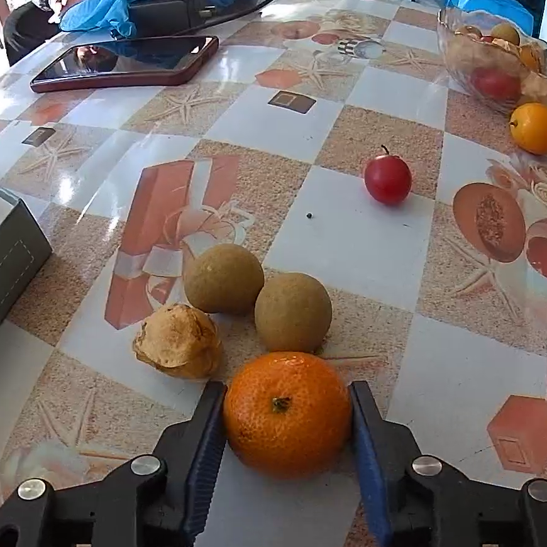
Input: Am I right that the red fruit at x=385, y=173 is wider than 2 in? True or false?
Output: False.
